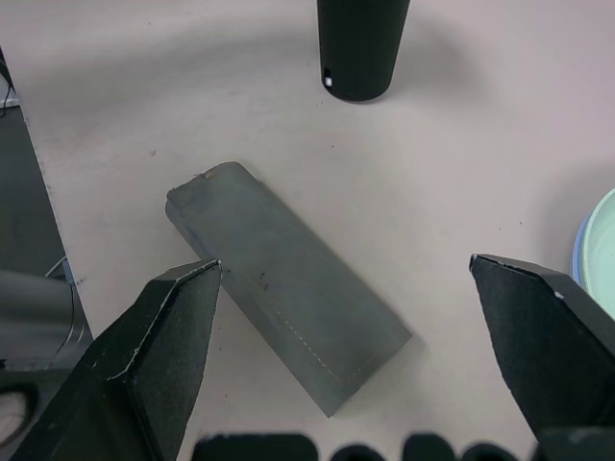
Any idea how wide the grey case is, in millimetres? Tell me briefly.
About 56 mm.
